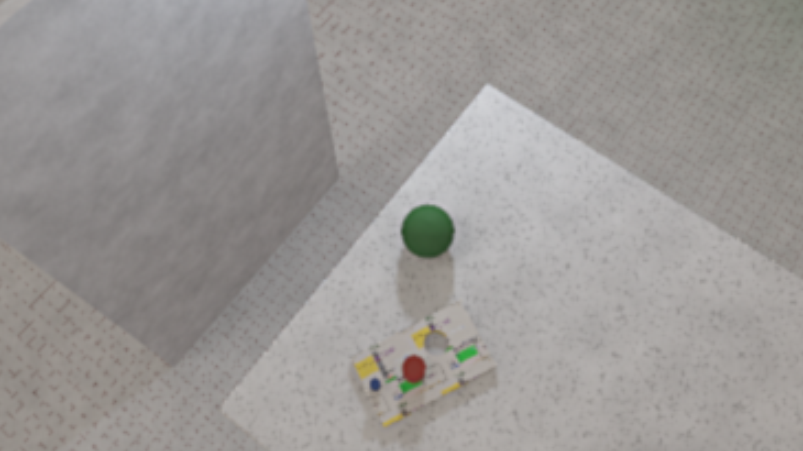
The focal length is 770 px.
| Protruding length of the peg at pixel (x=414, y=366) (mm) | 25 |
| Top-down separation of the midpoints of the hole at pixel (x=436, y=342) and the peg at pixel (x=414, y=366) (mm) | 42 |
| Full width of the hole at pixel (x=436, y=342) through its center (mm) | 30 |
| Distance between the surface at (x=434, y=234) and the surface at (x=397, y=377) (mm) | 170 |
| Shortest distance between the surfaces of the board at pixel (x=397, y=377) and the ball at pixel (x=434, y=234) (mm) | 58 |
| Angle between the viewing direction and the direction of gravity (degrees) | 22 |
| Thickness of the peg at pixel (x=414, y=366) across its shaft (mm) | 28 |
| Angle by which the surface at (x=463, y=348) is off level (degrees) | 0 |
